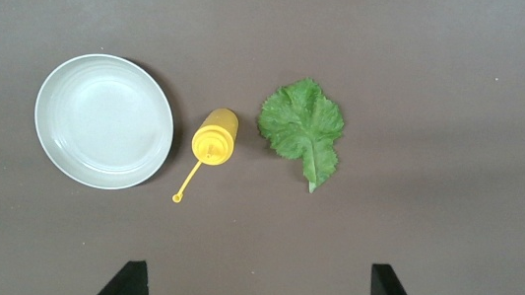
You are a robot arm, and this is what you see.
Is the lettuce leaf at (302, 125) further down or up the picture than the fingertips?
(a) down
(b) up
(b)
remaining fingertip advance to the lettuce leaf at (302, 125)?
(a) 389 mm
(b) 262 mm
(a)
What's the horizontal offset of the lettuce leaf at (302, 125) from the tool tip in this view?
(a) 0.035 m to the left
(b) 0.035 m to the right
(b)
